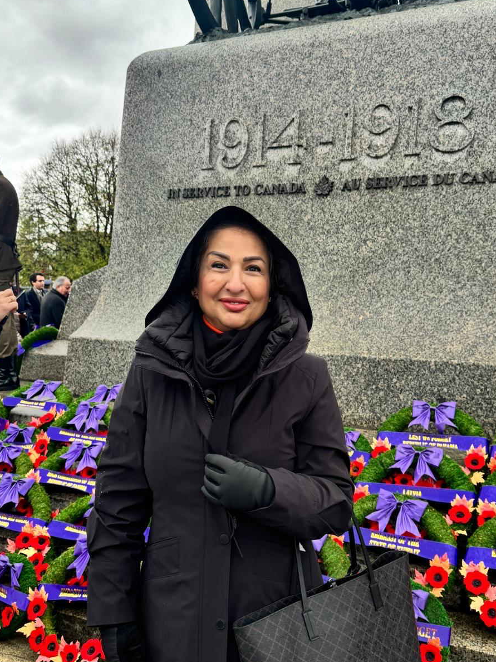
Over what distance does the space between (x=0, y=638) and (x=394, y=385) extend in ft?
8.85

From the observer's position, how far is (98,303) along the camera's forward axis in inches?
218

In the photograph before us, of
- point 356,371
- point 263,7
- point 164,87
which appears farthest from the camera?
point 263,7

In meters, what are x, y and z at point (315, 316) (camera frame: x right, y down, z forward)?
(0.51, -0.11, 4.68)

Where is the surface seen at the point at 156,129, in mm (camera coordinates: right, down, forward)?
(-790, -1727, 5495)

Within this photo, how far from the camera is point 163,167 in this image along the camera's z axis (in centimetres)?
542

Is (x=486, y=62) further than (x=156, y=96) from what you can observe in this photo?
No

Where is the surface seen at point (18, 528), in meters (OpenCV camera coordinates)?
(-1.23, 1.06, 3.32)

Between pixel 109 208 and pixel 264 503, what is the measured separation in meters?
29.4

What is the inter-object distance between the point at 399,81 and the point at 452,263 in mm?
1402

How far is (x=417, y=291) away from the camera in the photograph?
4397 mm

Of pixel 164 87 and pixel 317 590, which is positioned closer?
pixel 317 590

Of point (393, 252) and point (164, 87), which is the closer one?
point (393, 252)

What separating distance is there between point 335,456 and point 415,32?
13.3 ft

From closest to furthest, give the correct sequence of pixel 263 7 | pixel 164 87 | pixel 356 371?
pixel 356 371 < pixel 164 87 < pixel 263 7

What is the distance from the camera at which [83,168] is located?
97.2 ft

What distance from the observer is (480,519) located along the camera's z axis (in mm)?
2825

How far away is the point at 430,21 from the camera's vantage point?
4.56 m

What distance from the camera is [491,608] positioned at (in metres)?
2.45

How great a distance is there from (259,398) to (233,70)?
14.3 ft

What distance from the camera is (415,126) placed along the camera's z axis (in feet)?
14.9

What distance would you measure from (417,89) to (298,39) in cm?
108

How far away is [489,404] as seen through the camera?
3.84 m
